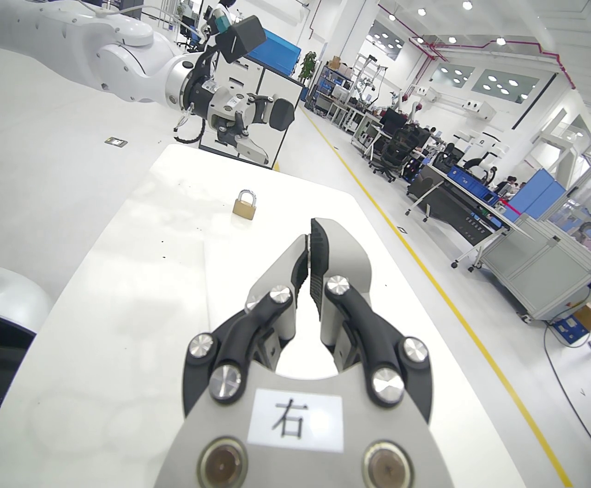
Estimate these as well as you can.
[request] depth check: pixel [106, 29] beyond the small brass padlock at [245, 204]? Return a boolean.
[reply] false
